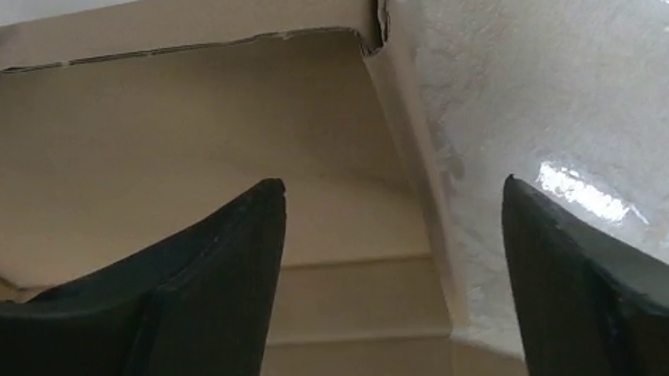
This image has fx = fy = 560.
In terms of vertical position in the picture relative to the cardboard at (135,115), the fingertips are further down.
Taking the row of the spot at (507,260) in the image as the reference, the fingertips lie above it.
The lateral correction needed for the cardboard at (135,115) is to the left.
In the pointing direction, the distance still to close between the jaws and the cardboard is 2.0 cm.
